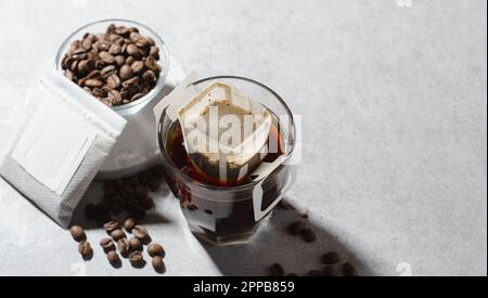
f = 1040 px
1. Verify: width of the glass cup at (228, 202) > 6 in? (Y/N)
N
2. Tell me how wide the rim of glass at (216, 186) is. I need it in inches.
3.2
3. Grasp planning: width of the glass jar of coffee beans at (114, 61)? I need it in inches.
2.9
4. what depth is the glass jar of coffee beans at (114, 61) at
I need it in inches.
27.3
